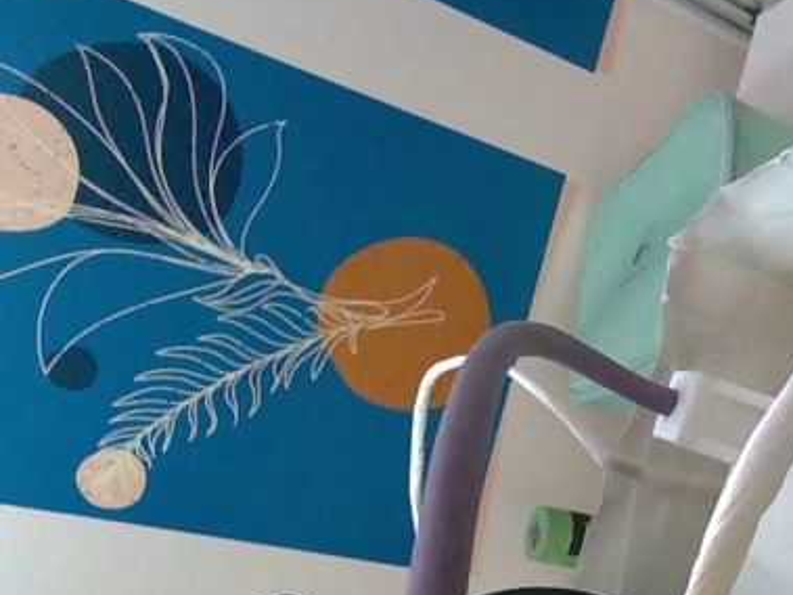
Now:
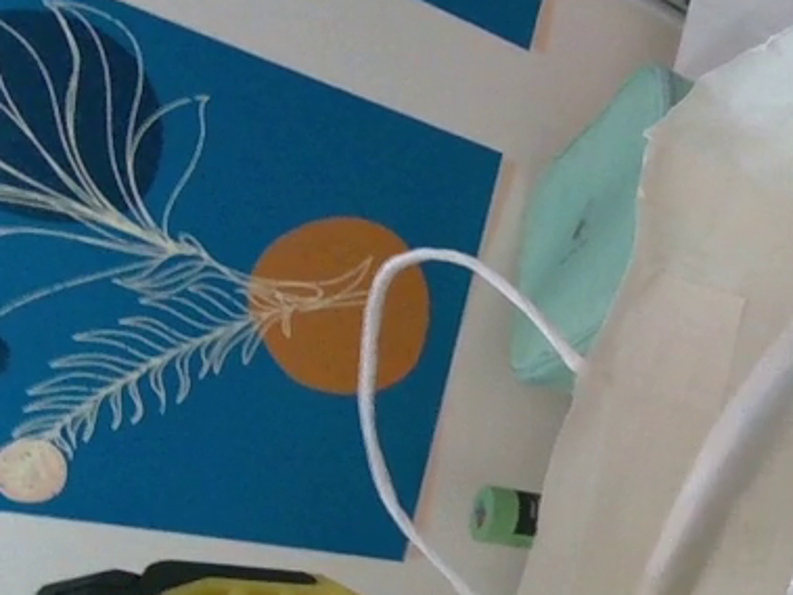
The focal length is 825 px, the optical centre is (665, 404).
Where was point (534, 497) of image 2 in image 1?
[586, 523]
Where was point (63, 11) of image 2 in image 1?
[155, 42]
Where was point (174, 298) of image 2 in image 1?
[249, 316]
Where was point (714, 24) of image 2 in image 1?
[779, 46]
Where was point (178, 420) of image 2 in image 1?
[250, 432]
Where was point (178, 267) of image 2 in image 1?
[254, 285]
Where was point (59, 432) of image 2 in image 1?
[140, 443]
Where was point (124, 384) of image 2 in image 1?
[200, 397]
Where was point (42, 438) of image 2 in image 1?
[124, 448]
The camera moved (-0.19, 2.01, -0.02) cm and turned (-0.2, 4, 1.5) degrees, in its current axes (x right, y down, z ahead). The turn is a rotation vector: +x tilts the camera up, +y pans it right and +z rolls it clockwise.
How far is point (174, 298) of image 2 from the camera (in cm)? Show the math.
Match in image 1: (249, 316)
Lens distortion: small
Corrected for the turn = (249, 316) rotated by (0.2, -4, -1.5) degrees = (172, 322)
Disparity in y = 322 − 298 = 24 px
Pixels from centre = 322 − 404 = -82 px
Depth = (focal length × move down − pixels from centre × move ahead) / disparity = (825 × 2.01 − (-82) × (-0.02)) / 24 = (1658.25 − 1.64) / 24 = 1656.61 / 24 = 69.0 cm
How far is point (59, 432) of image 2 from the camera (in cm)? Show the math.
Match in image 1: (140, 443)
Lens distortion: too large to triangulate
Depth ≈ 64.8 cm
